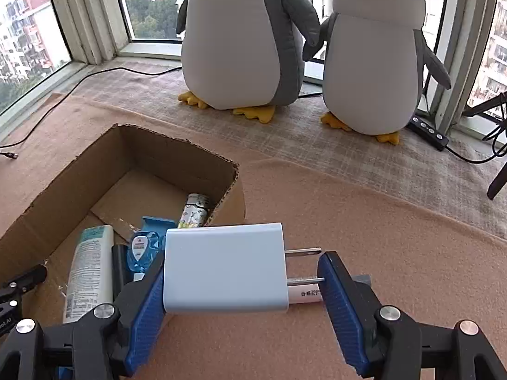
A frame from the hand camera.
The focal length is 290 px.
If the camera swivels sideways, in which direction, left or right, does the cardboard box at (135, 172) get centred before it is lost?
Left.
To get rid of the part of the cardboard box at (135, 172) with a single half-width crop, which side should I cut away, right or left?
Left.
